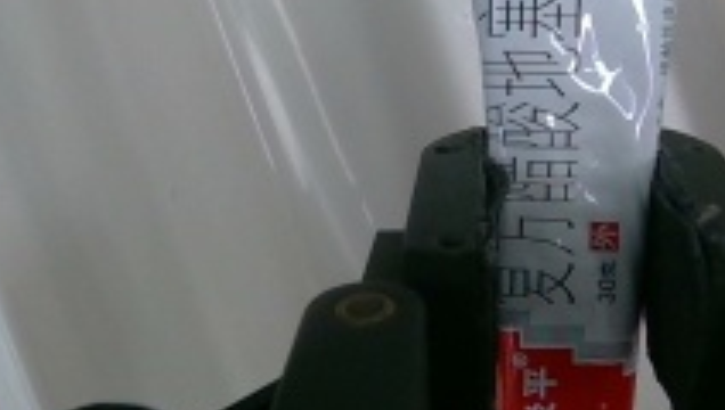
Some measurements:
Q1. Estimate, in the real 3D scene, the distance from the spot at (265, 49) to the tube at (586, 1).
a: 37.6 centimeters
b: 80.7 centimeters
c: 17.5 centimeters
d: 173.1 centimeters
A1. c

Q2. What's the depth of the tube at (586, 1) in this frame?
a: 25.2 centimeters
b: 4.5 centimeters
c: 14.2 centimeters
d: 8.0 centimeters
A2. d

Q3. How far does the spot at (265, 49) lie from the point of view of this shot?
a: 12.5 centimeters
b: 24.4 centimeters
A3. b

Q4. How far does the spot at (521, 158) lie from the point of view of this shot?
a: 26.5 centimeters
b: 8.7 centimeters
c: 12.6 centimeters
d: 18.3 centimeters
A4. b

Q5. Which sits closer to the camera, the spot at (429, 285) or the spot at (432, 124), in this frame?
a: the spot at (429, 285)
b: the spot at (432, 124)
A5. a

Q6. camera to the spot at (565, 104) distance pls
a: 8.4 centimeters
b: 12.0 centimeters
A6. a

